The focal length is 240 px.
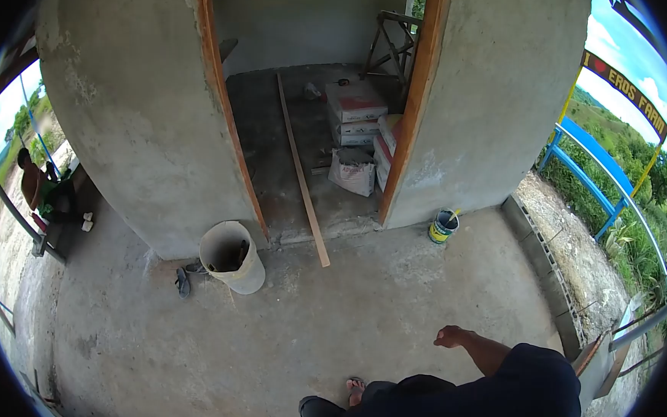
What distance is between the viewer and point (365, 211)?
167.8 cm

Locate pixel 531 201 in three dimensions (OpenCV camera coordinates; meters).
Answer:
(2.332, -0.067, 2.025)

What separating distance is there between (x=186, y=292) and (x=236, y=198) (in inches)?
32.22

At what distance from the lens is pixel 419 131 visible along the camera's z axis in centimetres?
100.2

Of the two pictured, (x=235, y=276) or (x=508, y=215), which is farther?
(x=508, y=215)

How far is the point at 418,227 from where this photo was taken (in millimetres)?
1691

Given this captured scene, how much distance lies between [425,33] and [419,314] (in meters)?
1.492

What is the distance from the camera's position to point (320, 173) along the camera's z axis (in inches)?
75.87

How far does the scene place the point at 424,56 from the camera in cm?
73.2

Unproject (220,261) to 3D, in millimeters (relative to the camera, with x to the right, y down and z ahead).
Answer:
(-624, 293, 1165)

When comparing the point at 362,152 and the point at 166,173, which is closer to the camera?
the point at 166,173

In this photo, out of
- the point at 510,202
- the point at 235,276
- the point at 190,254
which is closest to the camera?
the point at 235,276

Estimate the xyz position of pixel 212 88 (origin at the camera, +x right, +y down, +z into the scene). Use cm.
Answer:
(-41.8, -41.3, 65.6)

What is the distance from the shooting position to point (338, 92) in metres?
1.730

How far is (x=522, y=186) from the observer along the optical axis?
2.213 m

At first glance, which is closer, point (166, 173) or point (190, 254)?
point (166, 173)

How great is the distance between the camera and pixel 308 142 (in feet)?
7.178

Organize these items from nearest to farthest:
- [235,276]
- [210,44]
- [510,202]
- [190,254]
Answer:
[210,44]
[235,276]
[190,254]
[510,202]

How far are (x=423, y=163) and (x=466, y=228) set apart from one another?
0.869 m

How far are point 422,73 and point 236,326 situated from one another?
164.0 cm

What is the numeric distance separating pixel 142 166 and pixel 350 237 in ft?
4.421

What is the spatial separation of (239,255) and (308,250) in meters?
0.460

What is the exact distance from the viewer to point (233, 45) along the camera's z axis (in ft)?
9.992
